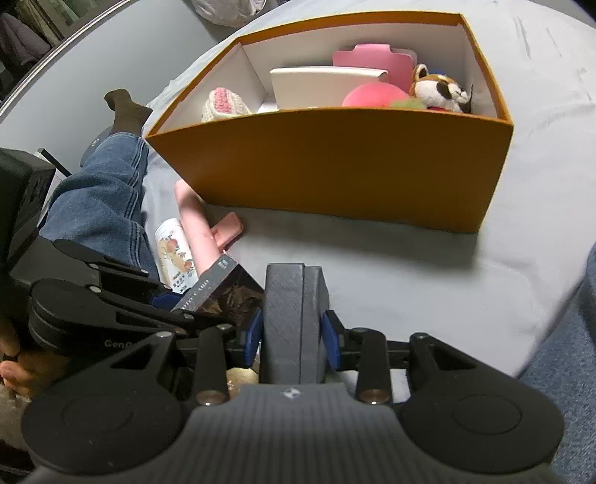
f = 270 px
Would you say the spot at (x=320, y=86) is behind the plush animal at (x=436, y=89), depth-wise, from the camera's view? Format: JSON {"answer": true}
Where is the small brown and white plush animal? It is in the open orange-brown box, at the right end.
Could you estimate how far the surface at (x=399, y=313) is from the camera? Answer in inches. Format: JSON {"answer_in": 8.1}
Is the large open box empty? No, it has things in it.
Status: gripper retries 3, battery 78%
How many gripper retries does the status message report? 3 retries
am i right that the pink ball at (x=373, y=95) is further from camera than the spot at (x=373, y=60)
Format: JSON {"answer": false}
What's the camera depth reading for the orange container at (x=335, y=168)? Answer in inches. Format: JSON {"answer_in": 7.8}
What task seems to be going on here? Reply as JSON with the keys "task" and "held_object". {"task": "picking up or moving small items near an open box", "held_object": "grey block"}
